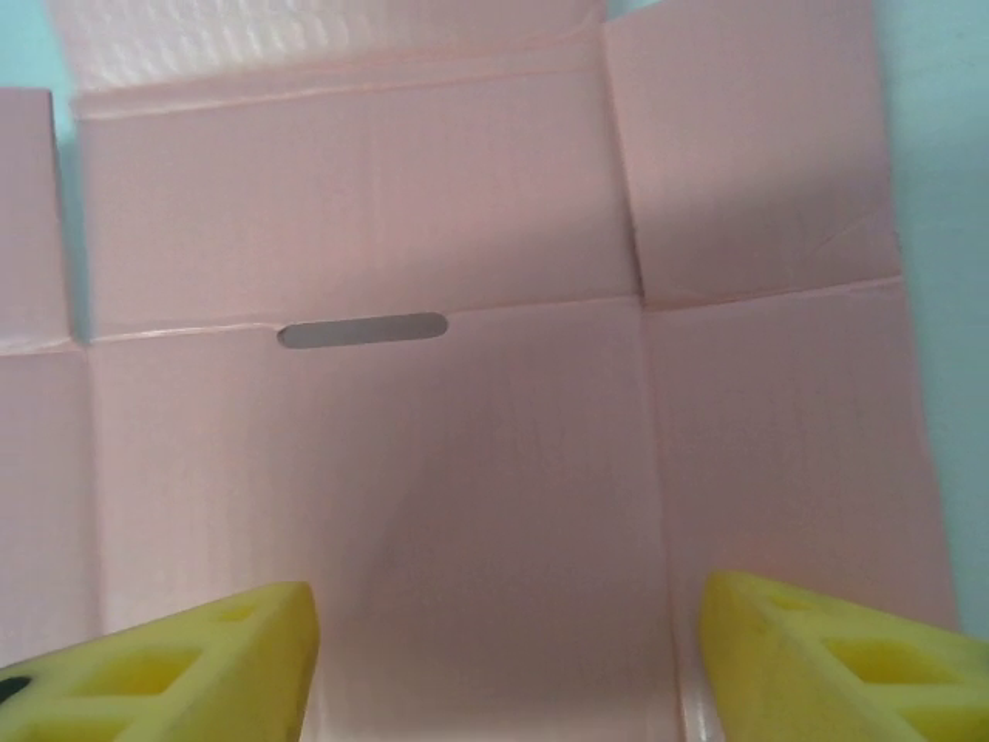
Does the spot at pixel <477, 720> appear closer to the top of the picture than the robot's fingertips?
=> no
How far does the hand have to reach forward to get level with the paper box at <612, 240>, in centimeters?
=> 3.6 cm
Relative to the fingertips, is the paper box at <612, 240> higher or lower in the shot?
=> higher
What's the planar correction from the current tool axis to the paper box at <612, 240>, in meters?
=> 0.019 m right, 0.047 m up
